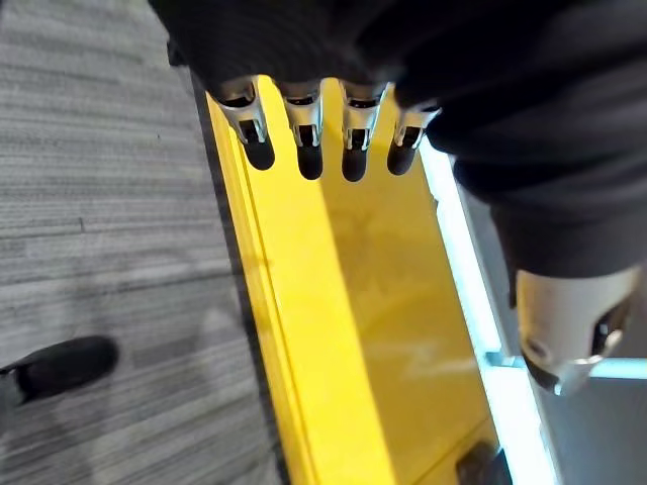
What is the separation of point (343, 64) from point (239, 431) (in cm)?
58.6

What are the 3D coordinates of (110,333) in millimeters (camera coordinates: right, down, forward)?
(-321, 104, 466)

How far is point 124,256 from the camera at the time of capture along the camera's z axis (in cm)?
49.2

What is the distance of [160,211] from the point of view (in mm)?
529

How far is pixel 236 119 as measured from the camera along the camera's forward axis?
118 millimetres

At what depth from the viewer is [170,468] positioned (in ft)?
1.56

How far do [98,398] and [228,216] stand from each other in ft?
1.11

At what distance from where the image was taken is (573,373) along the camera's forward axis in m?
0.08

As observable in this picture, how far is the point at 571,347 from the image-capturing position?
7.5 cm

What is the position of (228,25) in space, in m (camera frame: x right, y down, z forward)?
(-0.019, -0.045, 0.060)

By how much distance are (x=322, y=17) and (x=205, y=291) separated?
540mm

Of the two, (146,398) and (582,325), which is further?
(146,398)

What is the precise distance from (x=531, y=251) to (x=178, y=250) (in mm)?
551

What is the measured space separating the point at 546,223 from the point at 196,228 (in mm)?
566

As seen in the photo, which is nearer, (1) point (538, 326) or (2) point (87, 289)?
(1) point (538, 326)

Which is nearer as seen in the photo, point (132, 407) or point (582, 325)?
point (582, 325)

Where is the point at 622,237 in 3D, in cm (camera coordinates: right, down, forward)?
(5.3, -0.4, 5.7)

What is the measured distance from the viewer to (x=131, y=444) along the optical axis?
18.04 inches

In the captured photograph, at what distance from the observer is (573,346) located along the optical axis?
0.244 feet

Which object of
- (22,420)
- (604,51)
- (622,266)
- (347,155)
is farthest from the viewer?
(22,420)

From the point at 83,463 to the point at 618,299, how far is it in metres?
0.59

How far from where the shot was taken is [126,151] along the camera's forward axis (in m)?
0.52

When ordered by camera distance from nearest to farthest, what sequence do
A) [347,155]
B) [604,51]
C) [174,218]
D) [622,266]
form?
[604,51]
[622,266]
[347,155]
[174,218]
